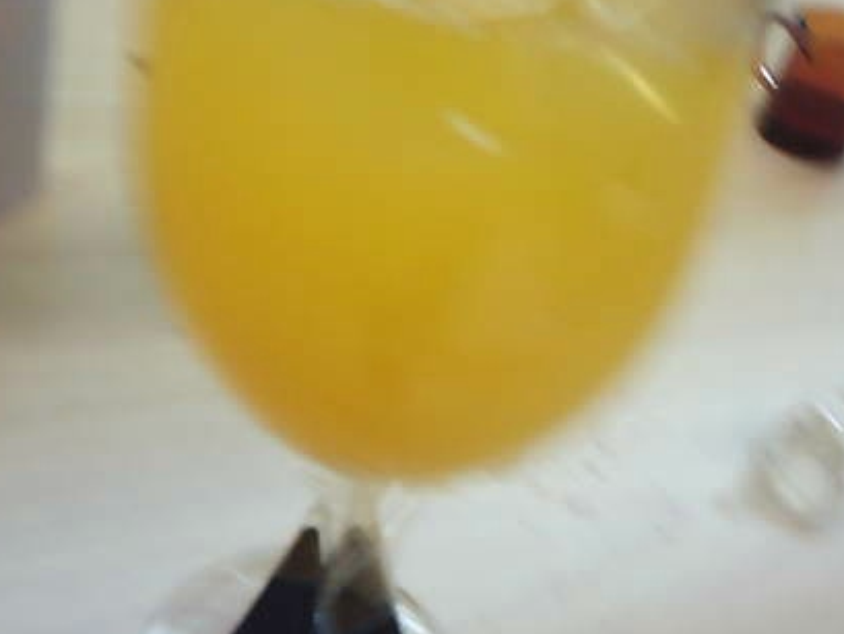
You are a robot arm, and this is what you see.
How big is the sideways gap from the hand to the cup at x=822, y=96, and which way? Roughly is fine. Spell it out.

Twenty-one centimetres right

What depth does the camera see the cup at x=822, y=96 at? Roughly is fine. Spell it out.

Forty-seven centimetres

